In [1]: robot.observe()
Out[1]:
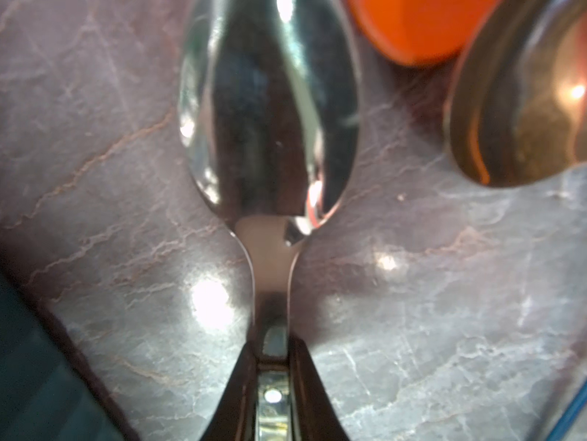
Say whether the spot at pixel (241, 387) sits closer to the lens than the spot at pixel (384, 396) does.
yes
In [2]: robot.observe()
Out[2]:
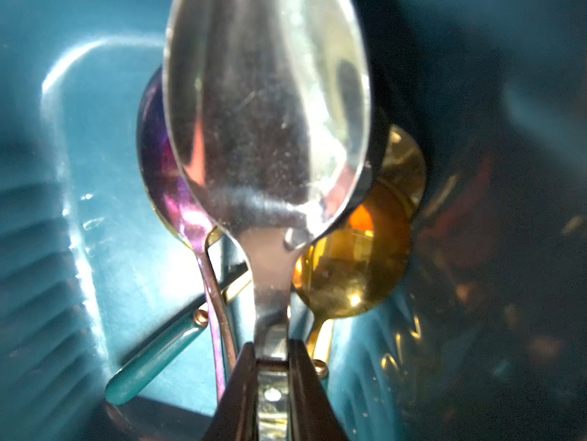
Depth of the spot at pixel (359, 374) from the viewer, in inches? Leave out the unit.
5.1
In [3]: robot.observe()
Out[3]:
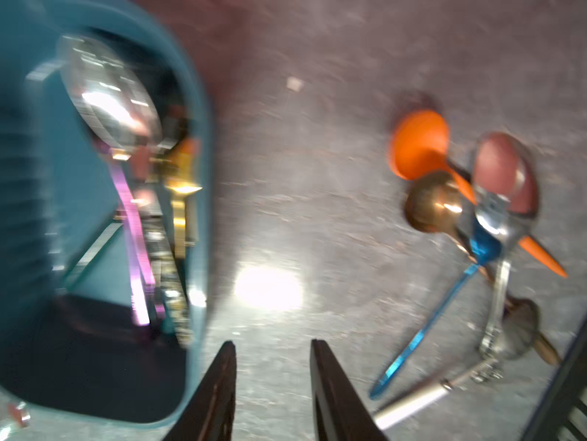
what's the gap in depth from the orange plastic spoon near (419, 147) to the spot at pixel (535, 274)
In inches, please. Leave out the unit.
1.5
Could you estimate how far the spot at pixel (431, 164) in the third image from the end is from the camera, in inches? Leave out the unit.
2.9
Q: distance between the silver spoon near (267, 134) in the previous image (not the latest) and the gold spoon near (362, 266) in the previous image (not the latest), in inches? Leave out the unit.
2.2
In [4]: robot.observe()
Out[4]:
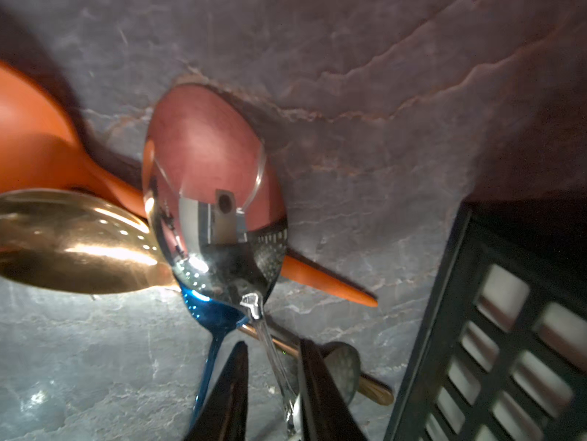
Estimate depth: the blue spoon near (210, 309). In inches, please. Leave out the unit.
3.7
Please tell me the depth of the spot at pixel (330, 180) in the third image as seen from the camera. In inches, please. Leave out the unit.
7.5
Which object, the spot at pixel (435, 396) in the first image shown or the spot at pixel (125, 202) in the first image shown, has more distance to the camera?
spot at pixel (435, 396) in the first image shown
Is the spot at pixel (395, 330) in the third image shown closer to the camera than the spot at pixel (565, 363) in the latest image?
no
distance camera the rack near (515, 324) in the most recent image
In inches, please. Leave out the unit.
3.9
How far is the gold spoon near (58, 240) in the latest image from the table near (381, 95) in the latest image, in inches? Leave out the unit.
4.7
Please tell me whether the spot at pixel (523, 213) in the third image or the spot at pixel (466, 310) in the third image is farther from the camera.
spot at pixel (466, 310) in the third image
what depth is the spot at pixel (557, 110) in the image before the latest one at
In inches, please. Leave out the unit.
7.1
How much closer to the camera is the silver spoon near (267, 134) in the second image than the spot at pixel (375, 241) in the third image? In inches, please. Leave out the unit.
5.4
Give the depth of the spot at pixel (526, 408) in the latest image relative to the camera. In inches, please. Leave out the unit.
3.8
